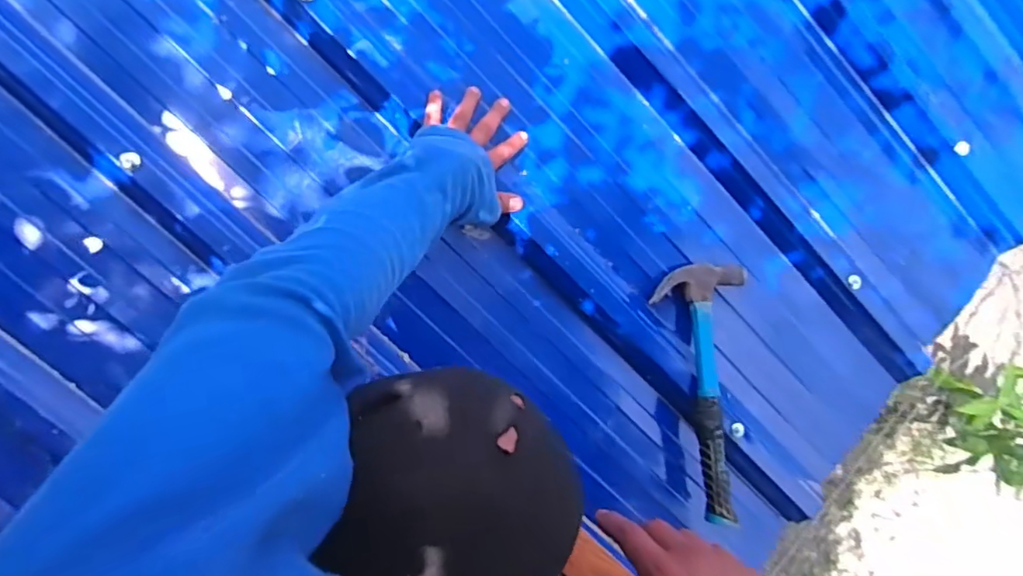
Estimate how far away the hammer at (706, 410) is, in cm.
73.8
